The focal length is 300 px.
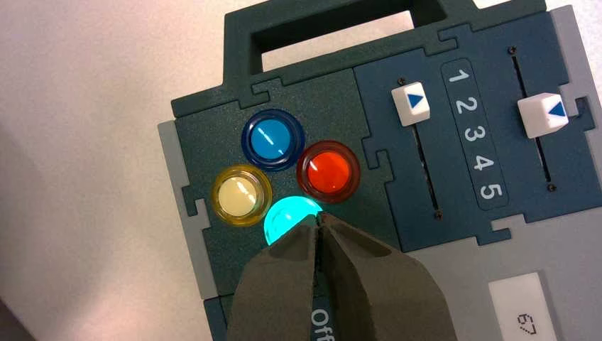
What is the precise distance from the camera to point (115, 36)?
0.251m

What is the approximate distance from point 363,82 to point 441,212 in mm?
75

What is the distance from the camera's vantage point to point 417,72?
149 millimetres

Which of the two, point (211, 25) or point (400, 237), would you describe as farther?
point (211, 25)

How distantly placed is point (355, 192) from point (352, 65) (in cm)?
6.4

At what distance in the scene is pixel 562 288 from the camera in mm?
146

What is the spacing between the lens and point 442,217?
148mm

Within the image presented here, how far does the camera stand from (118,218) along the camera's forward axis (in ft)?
0.827

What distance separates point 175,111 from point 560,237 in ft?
0.664

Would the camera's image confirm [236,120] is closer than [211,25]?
Yes

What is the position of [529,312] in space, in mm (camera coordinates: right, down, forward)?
(114, 69, 147)

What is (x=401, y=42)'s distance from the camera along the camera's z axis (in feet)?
0.493

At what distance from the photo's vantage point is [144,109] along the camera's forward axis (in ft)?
0.818

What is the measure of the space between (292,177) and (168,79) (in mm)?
159

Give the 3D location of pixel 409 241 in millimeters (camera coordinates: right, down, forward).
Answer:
(55, 35, 150)

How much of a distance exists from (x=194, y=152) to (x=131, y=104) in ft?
0.435

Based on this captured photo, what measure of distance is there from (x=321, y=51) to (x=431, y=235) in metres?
0.167

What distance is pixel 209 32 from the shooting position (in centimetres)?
24.5

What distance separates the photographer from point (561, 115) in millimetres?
129

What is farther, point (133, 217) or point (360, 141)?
point (133, 217)

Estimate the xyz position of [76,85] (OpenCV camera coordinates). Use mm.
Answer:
(-190, -73, 255)
